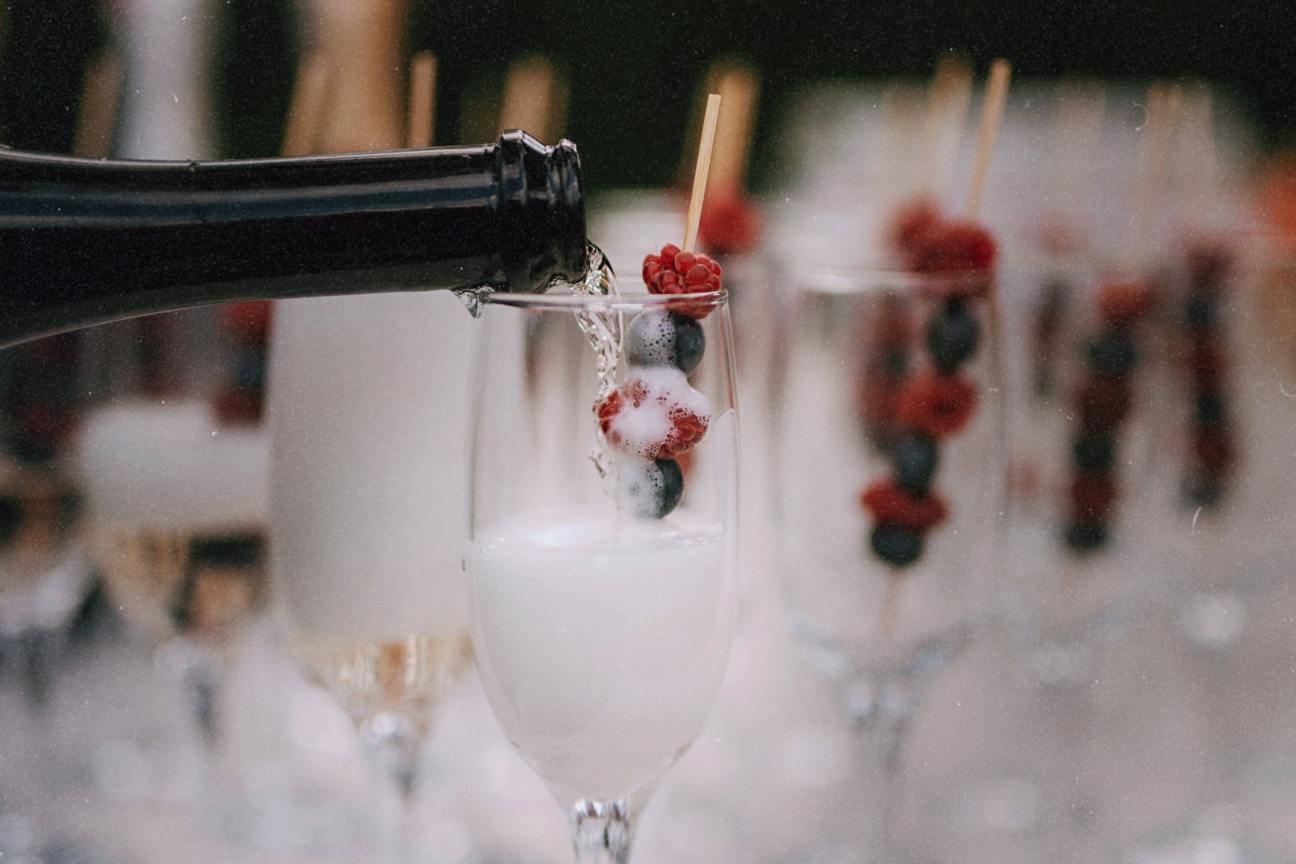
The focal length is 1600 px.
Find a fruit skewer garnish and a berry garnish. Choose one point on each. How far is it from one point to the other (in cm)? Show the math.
Fruit skewer garnish: at (942, 368), depth ≈ 39.1 cm
Berry garnish: at (653, 415), depth ≈ 31.5 cm
Offset in the image plane ≈ 7.2 cm
Depth offset = 39.1 - 31.5 = 7.6 cm
Straight-line distance = sqrt(offset in the image plane^2 + depth offset^2) = sqrt(7.2^2 + 7.6^2) = 10.5 cm
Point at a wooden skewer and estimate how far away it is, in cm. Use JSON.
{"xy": [988, 132], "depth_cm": 40.4}
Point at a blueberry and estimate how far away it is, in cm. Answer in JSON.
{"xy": [665, 341], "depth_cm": 31.5}
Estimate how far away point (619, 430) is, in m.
0.317
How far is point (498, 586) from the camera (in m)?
0.323
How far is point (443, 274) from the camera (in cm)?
32.5
